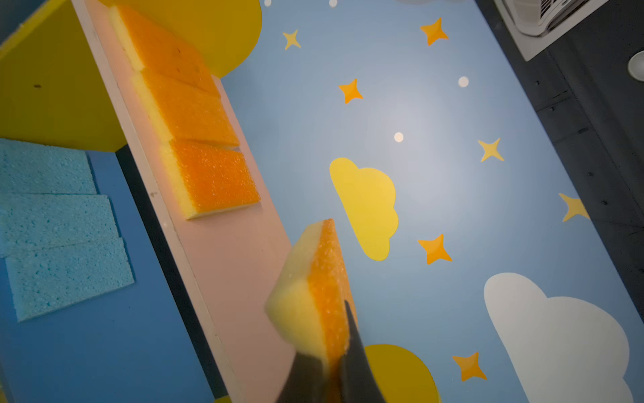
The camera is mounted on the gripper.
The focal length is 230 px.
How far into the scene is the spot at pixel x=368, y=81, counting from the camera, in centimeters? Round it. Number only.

54

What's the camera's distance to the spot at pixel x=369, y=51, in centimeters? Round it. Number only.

54

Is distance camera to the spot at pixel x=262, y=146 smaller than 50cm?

no

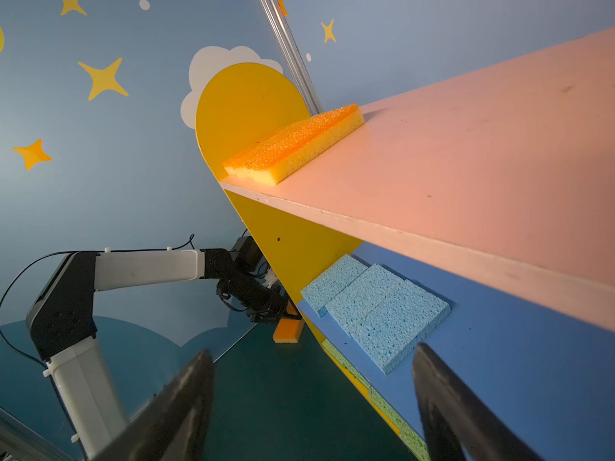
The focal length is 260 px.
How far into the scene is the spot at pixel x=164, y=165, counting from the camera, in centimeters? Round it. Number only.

66

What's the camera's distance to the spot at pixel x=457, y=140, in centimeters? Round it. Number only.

13

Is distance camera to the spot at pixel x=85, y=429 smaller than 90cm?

yes

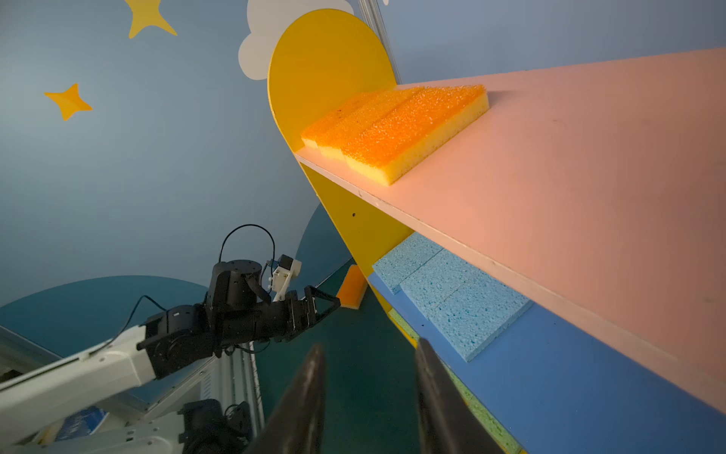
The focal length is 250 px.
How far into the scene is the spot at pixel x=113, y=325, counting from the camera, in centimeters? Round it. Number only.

61

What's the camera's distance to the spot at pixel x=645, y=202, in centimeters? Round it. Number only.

10

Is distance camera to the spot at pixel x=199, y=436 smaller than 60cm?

yes

